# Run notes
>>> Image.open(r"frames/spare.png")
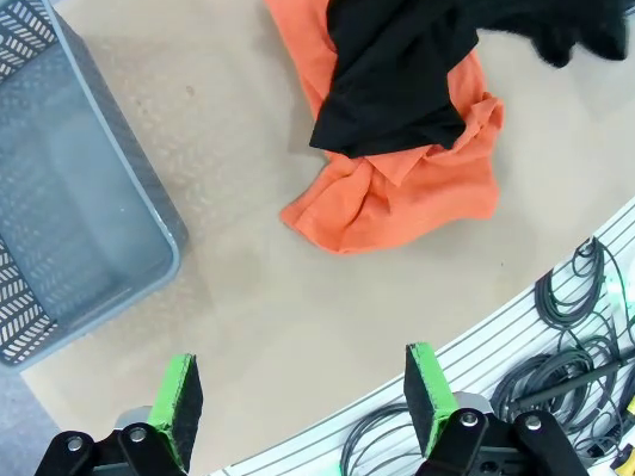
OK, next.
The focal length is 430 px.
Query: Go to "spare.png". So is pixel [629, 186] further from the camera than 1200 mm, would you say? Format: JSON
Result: {"result": false}
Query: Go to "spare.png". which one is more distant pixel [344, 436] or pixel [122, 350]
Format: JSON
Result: {"result": "pixel [344, 436]"}
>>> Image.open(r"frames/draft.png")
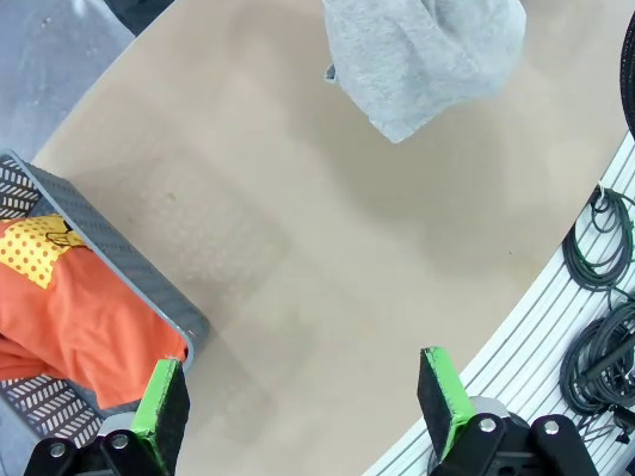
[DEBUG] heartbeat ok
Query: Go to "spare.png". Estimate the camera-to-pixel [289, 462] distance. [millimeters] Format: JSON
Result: {"result_mm": 660}
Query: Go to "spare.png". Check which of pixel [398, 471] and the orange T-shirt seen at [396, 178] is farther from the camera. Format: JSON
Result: {"result": "pixel [398, 471]"}
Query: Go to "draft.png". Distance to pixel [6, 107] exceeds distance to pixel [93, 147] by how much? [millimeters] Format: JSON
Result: {"result_mm": 844}
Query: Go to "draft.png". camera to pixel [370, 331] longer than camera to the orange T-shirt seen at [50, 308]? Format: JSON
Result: {"result": true}
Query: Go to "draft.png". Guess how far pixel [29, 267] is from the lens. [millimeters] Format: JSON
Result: {"result_mm": 384}
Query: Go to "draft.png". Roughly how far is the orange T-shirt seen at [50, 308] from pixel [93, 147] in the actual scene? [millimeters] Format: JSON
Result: {"result_mm": 212}
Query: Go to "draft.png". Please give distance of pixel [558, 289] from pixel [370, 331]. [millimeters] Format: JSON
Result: {"result_mm": 383}
